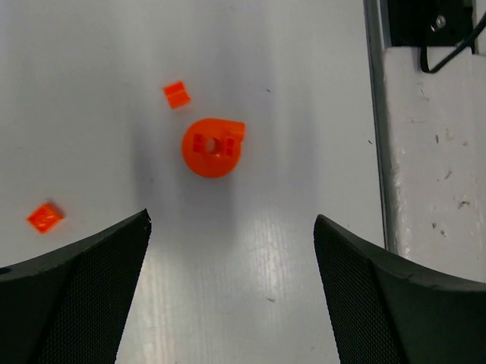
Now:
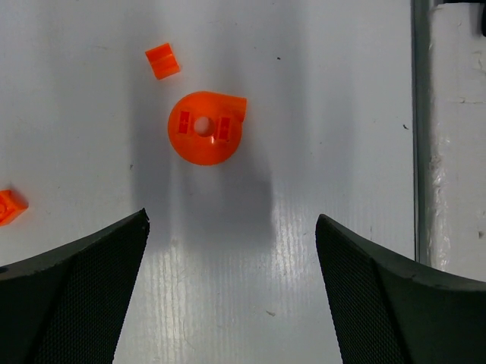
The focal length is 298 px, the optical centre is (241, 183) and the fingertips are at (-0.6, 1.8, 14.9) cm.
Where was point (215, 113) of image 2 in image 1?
[221, 135]
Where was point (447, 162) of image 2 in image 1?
[404, 168]
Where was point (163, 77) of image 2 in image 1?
[176, 107]
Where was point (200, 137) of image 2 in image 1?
[209, 154]
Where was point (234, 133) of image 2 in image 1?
[236, 151]
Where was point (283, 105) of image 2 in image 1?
[273, 127]
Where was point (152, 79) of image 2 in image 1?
[167, 108]
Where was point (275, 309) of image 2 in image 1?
[274, 295]
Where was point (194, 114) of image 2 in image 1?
[205, 136]
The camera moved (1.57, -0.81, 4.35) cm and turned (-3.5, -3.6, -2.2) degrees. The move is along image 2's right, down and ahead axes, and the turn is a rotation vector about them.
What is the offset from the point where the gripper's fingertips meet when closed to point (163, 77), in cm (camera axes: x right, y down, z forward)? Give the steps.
Same point in image 1: (176, 107)
Lens distortion: small
With the camera's turn undone = (176, 107) rotated by (3.5, 3.6, 2.2) degrees = (198, 86)
Shift in x = 198 - 163 = 35 px
Pixels from centre = 198 - 241 = -43 px
Depth = (focal length × move right - pixels from centre × move ahead) / shift = (298 × 1.57 - (-43) × 4.35) / 35 = (467.86 - (-187.05)) / 35 = 654.91 / 35 = 18.7 cm
Right of the camera = (x - centre x) × depth / focal length = (163 - 241) × 18.7 / 298 = -4.9 cm
Down from the camera = (y - centre y) × depth / focal length = (77 - 183) × 18.7 / 298 = -6.7 cm
From the fingertips = (right, down, depth) - fingertips = (-4.9, -6.7, 18.7) - (-0.6, 1.8, 14.9) = (-4.3, -8.5, 3.8) cm
Between the fingers? no
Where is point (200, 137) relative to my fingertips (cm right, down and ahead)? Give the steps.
Same point in image 1: (209, 154)
Lens distortion: small
With the camera's turn undone = (209, 154) rotated by (3.5, 3.6, 2.2) degrees = (229, 135)
Shift in x = 229 - 200 = 29 px
Pixels from centre = 229 - 241 = -12 px
Depth = (focal length × move right - pixels from centre × move ahead) / shift = (298 × 1.57 - (-12) × 4.35) / 29 = (467.86 - (-52.2)) / 29 = 520.06 / 29 = 17.9 cm
Right of the camera = (x - centre x) × depth / focal length = (200 - 241) × 17.9 / 298 = -2.5 cm
Down from the camera = (y - centre y) × depth / focal length = (137 - 183) × 17.9 / 298 = -2.8 cm
From the fingertips = (right, down, depth) - fingertips = (-2.5, -2.8, 17.9) - (-0.6, 1.8, 14.9) = (-1.9, -4.6, 3.0) cm
Between the fingers? no
